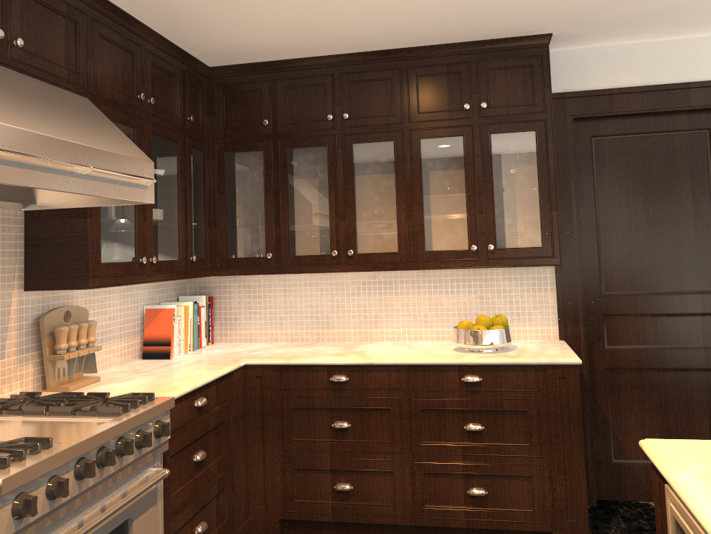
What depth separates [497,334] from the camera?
10.8 feet

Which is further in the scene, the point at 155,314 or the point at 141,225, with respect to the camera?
the point at 155,314

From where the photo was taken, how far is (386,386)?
10.8 feet

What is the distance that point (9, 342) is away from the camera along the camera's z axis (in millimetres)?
2597

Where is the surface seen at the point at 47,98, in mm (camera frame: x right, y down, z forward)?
(-1082, -589, 2199)

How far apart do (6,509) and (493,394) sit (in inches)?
85.2

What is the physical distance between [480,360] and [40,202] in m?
2.11

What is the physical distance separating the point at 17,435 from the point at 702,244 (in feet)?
11.4

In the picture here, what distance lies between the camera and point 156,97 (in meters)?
3.18

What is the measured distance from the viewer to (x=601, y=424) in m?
3.75

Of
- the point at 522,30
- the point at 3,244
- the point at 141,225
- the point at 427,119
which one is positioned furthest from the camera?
the point at 427,119

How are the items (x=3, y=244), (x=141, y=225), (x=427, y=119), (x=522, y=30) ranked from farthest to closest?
(x=427, y=119) > (x=522, y=30) > (x=141, y=225) > (x=3, y=244)

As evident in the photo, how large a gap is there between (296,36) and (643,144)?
6.84ft

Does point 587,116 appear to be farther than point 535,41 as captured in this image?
Yes

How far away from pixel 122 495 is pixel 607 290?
2761mm

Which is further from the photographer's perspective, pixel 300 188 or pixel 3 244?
pixel 300 188

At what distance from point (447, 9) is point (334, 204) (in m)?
1.24

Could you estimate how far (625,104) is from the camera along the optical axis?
358cm

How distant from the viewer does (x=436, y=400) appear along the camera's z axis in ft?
10.7

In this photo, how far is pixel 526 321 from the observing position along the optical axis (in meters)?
3.74

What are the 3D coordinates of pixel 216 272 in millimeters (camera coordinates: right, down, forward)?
(-822, 32, 3789)

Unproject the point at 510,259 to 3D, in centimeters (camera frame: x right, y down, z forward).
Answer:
(83, -4, 345)

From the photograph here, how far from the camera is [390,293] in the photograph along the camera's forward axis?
153 inches
